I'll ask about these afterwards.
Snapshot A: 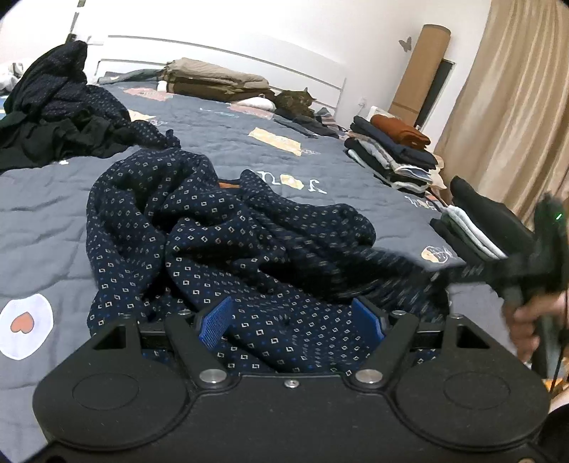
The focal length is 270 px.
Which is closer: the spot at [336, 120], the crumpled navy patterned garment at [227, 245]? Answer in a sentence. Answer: That would be the crumpled navy patterned garment at [227, 245].
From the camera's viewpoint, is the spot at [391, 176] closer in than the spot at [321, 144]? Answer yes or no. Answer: Yes.
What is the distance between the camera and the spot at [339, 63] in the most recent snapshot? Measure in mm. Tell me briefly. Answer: 1687 mm or so.
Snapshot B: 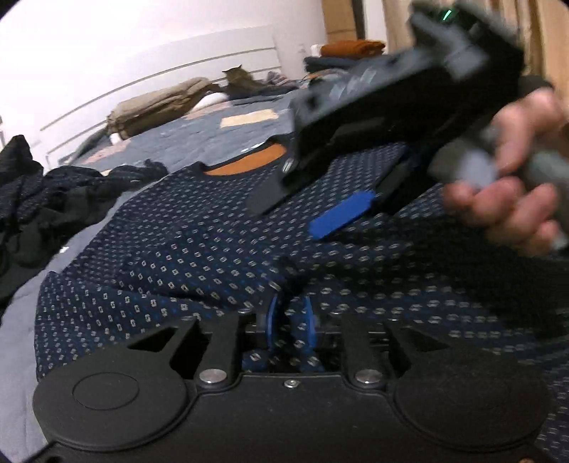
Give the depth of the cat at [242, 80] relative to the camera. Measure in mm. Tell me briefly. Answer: Estimated at 1426 mm.
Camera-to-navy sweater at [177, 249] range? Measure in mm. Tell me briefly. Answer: Close to 238 mm.
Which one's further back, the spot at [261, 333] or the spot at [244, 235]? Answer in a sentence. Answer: That's the spot at [244, 235].
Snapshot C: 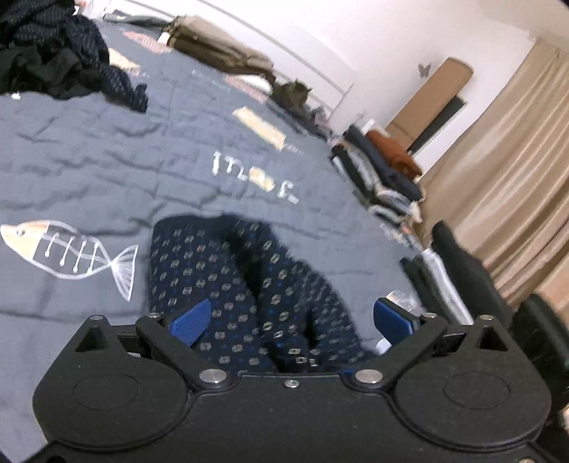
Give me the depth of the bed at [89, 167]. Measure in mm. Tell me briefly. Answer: Somewhere near 230 mm.
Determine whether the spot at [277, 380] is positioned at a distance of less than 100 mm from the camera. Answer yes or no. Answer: Yes.
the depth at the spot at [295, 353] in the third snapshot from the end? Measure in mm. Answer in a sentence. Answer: I'd estimate 186 mm.
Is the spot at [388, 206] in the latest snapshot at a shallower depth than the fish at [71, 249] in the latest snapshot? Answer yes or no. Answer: No.
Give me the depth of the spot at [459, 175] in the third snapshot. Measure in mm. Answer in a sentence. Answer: Its depth is about 1512 mm.
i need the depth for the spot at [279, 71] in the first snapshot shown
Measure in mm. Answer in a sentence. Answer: I'd estimate 1564 mm.
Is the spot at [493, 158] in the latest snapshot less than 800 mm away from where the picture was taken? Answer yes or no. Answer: No.
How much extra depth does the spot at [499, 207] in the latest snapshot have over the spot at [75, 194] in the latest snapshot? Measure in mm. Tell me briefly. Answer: Approximately 1042 mm.
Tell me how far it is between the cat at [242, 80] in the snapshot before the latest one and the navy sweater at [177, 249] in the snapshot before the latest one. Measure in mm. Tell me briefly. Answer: Roughly 1542 mm in a straight line.
